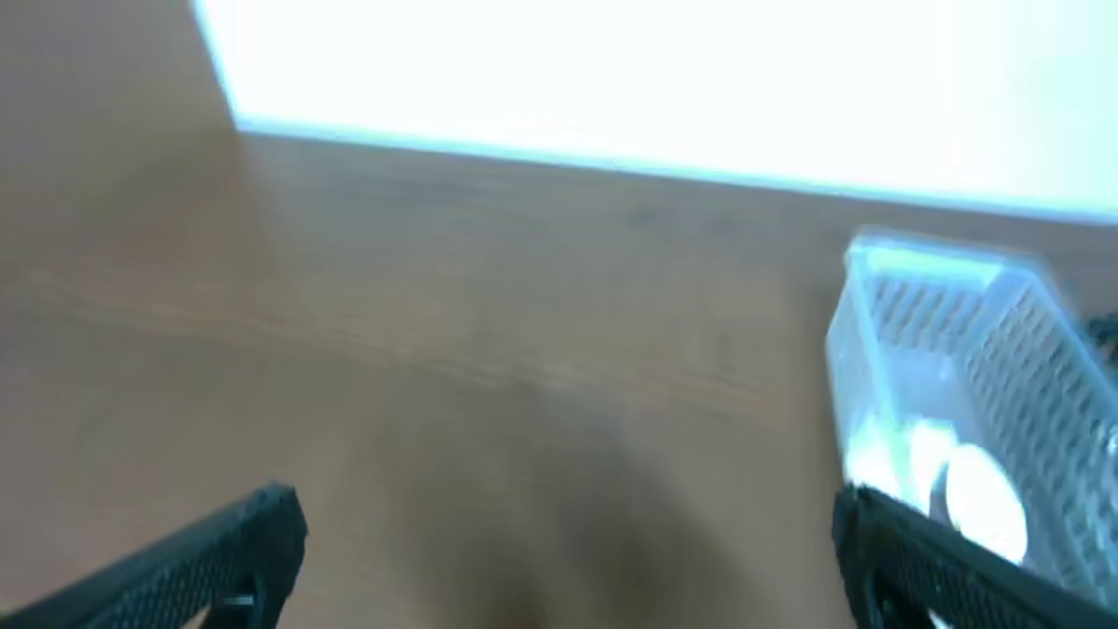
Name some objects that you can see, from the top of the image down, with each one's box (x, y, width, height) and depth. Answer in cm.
- white plastic basket: [826, 232, 292, 378]; 43.3 cm
- white round object: [945, 444, 82, 120]; 34.3 cm

